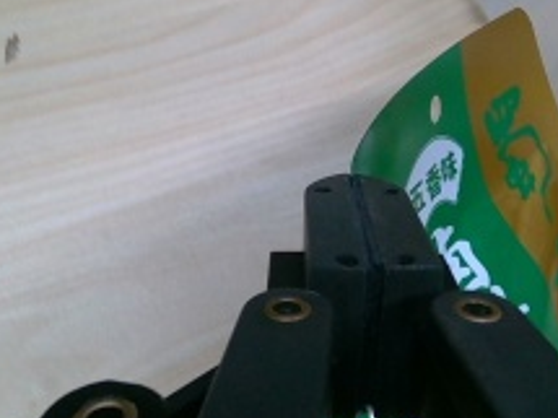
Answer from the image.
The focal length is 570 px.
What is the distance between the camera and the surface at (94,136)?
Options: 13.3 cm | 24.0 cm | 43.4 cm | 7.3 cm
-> 24.0 cm
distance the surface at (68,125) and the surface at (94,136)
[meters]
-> 0.012 m
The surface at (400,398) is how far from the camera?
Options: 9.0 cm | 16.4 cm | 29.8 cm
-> 9.0 cm
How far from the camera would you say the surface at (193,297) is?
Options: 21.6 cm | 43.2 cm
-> 21.6 cm
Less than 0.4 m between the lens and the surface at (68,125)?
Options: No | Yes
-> Yes
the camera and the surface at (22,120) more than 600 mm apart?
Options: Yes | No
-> No
